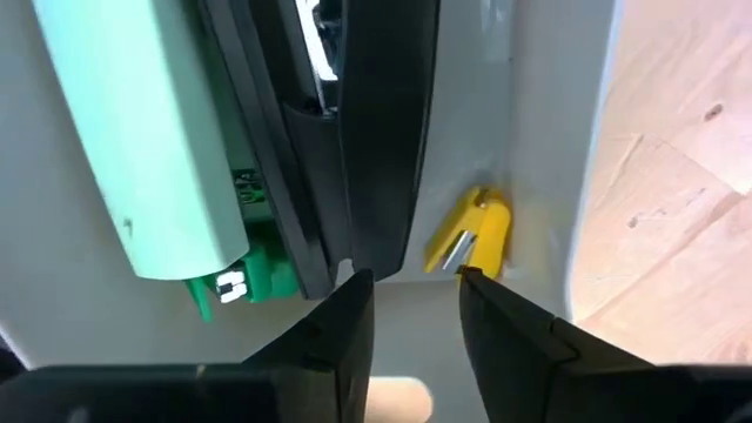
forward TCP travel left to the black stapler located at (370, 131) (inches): 0.4
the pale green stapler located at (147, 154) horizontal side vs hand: left
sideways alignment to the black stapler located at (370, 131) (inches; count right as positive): -0.5
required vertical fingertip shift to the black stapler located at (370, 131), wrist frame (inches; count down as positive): -1.6
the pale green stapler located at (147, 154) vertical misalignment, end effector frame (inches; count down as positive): -1.5
